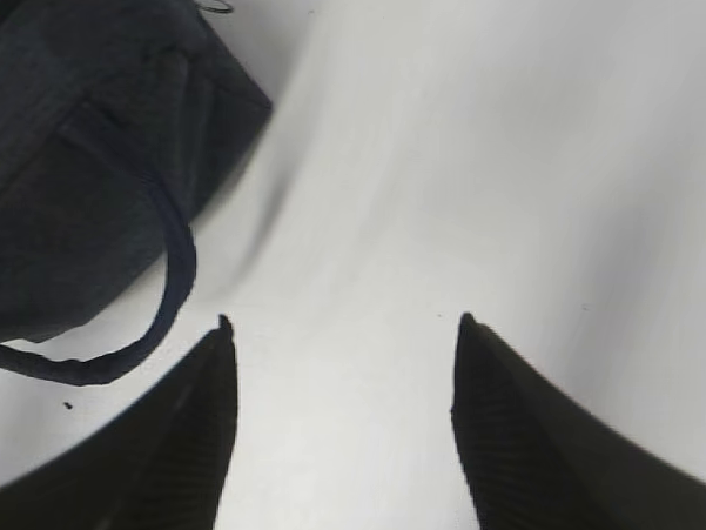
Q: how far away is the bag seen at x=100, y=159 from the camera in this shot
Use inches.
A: That's 9.3 inches.
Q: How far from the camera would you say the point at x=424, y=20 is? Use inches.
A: It's roughly 15.1 inches from the lens.
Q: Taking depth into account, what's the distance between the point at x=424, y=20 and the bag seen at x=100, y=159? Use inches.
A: It comes to 9.6 inches.
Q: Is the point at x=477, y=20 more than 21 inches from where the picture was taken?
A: nope
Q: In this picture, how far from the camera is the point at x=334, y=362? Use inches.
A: It's about 15.3 inches away.
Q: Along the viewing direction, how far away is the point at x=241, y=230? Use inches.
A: It's roughly 15.6 inches from the lens.
